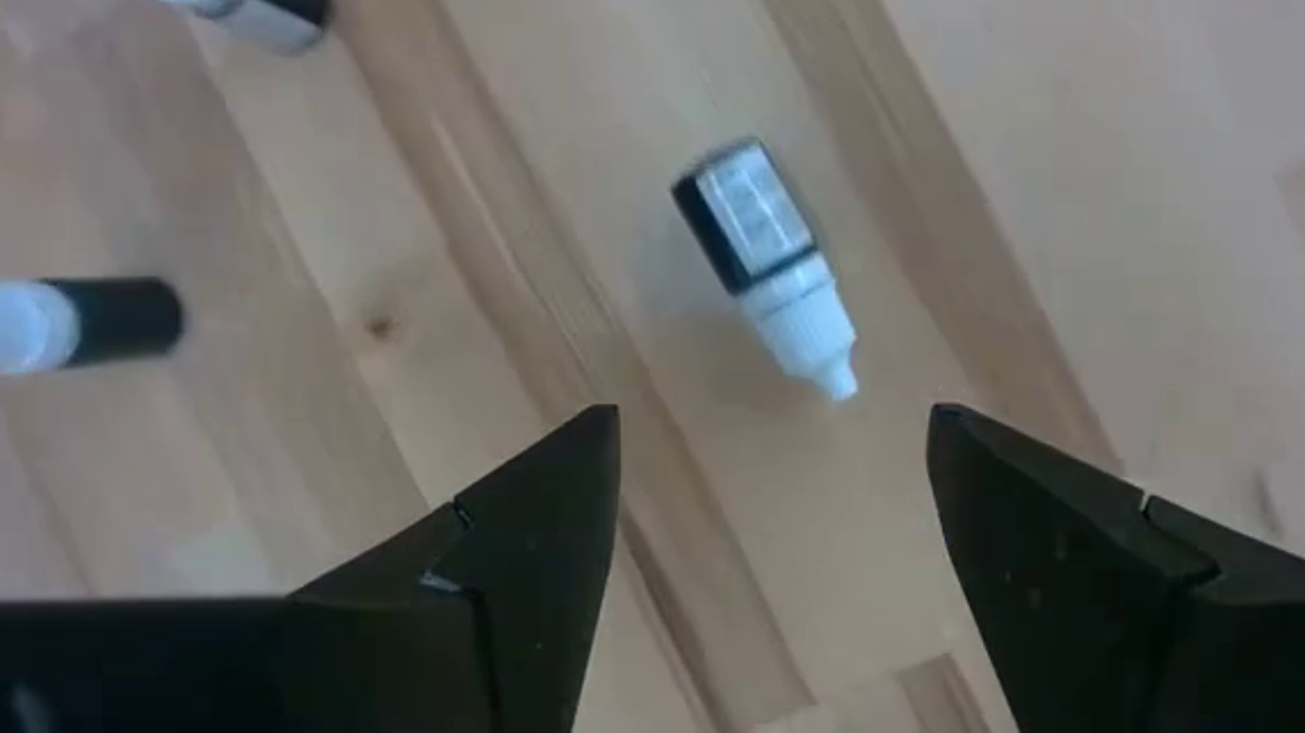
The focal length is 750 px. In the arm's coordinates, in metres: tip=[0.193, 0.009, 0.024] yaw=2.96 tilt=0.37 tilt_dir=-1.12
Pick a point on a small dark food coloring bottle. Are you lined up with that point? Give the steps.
Small dark food coloring bottle: at (71, 323)
Spot straight below the gripper: (816, 402)
Offset right in the picture ~ -0.144 m
Offset up in the picture ~ 0.014 m
Picture right, in the arm's axes = (cos(yaw), sin(yaw)) = (cos(2.96), sin(2.96)) = (-0.984, 0.181)
Picture up, in the arm's axes = (-sin(yaw), cos(yaw)) = (-0.181, -0.984)
Move = offset right * picture right + offset up * picture up = -0.144 * (-0.984, 0.181) + 0.014 * (-0.181, -0.984) = (0.139, -0.040) m
Goal = tip + move = (0.193, 0.009) + (0.139, -0.040) = (0.332, -0.031) m
Distance to move = sqrt(0.139**2 + (-0.040)**2) = 0.145 m
Lined up (within 0.02 m)? 0.145 >= 0.02, so no
